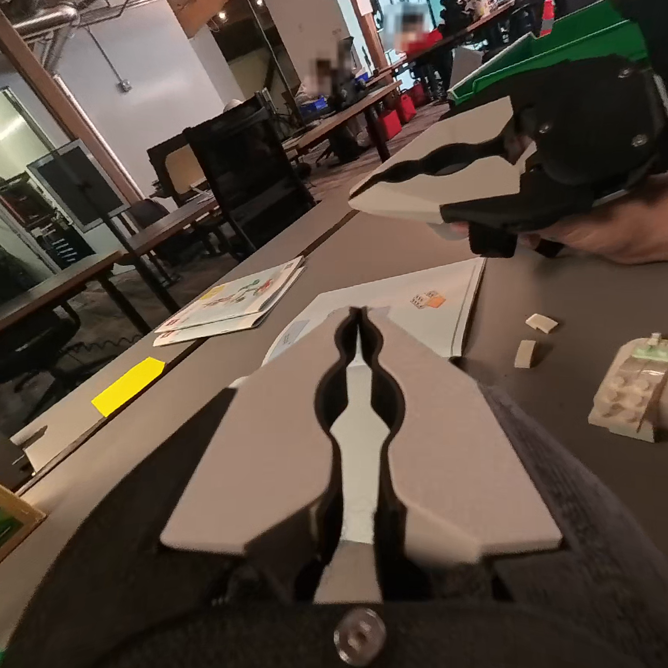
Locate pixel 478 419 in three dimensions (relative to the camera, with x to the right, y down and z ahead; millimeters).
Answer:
(31, 18, 85)

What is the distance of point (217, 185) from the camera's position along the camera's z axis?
2.059 m

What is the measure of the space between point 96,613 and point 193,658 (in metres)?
0.018

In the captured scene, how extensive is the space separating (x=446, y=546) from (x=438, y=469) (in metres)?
0.014

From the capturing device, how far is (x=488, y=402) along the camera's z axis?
0.089 metres

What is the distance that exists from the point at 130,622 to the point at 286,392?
49 mm

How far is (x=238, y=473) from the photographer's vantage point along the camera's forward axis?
0.249 feet

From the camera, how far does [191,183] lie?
2647 mm

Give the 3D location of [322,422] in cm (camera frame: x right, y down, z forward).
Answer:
(-0.2, 1.9, 8.7)

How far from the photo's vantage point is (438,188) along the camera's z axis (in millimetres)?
228

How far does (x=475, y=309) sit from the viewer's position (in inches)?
11.32

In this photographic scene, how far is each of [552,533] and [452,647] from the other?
2.6cm

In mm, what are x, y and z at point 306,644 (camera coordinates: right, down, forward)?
(-3, 37, 48)

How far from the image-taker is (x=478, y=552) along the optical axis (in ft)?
0.198

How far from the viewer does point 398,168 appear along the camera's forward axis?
24.8cm

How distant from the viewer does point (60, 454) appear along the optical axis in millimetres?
416
